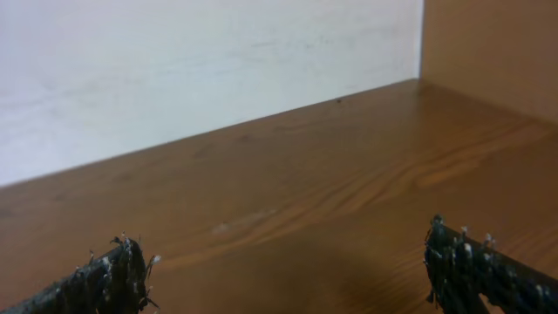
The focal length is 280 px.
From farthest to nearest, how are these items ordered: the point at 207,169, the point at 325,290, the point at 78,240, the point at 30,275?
the point at 207,169, the point at 78,240, the point at 30,275, the point at 325,290

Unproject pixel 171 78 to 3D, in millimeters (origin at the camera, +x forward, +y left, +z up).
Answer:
(547, 204, 150)

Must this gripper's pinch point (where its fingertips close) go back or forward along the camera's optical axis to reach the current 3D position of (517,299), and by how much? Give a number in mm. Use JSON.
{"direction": "back", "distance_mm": 35}

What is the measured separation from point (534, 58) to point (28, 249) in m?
0.807

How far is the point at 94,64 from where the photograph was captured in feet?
1.643

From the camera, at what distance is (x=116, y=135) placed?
56.4cm

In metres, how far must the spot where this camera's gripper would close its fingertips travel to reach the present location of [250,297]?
0.204

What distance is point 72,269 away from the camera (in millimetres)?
335

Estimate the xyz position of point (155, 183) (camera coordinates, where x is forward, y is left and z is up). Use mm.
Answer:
(472, 202, -47)

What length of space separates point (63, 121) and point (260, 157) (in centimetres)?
37.9

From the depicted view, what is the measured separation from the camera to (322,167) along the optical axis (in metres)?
0.441

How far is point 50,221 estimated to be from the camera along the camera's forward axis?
1.390 ft

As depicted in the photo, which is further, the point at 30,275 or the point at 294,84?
the point at 294,84

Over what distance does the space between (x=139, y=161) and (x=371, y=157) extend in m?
0.426

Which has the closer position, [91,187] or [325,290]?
[325,290]

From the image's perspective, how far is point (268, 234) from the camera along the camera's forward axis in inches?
13.31

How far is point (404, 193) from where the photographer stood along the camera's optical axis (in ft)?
1.191

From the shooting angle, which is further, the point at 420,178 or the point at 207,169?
the point at 207,169

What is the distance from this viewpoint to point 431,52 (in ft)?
2.120

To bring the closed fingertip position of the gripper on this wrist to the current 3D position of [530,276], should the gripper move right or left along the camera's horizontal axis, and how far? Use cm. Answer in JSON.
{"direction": "right", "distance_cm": 5.4}

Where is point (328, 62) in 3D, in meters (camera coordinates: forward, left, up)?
(0.624, -0.115, 0.206)

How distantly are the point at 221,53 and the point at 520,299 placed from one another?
1.868ft

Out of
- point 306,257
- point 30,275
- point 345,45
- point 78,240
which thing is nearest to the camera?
point 306,257

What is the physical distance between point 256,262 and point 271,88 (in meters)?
0.404

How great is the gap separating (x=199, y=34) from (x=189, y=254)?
15.70 inches

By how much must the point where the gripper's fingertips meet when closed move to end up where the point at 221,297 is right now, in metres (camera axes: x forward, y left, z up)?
(0.180, 0.054, -0.104)

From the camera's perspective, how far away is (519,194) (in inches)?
13.04
